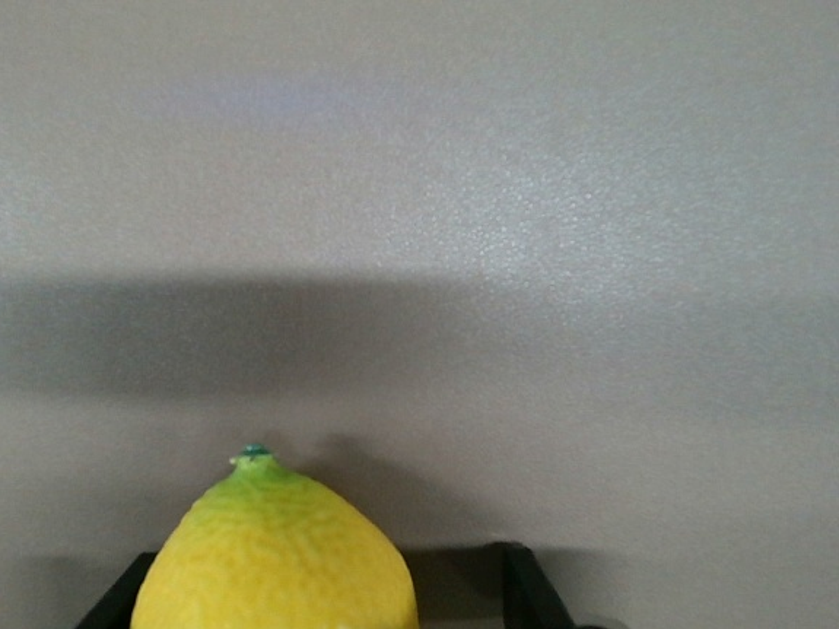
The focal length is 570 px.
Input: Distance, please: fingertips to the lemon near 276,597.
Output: Around 64 millimetres.
